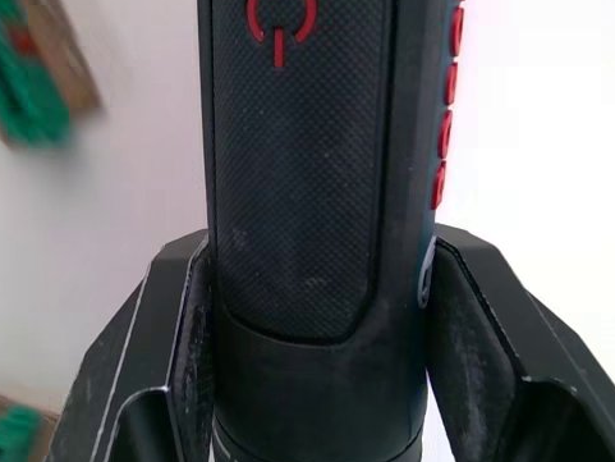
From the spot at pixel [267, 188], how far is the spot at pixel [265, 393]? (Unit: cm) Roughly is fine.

3 centimetres

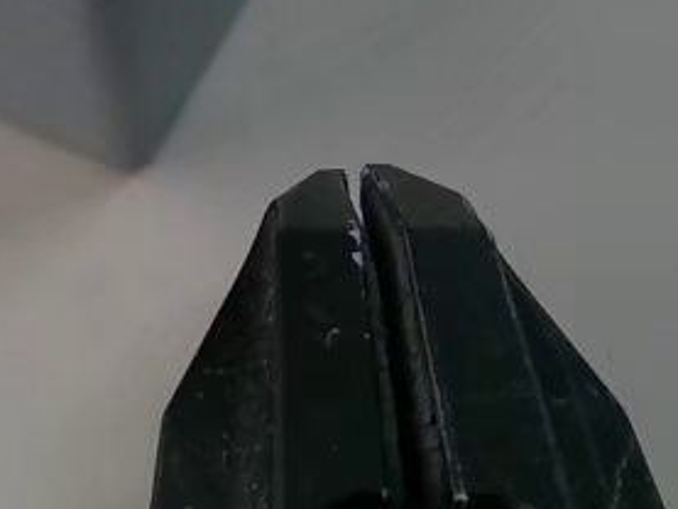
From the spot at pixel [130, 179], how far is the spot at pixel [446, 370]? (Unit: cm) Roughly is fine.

7 centimetres

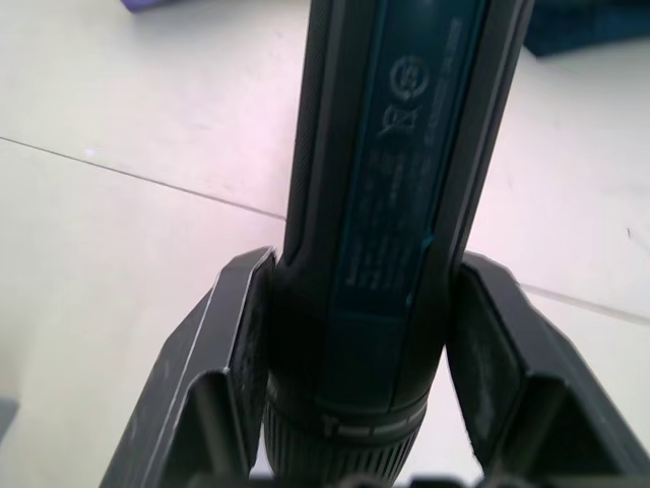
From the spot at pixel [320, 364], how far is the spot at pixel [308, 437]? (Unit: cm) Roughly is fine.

2 centimetres

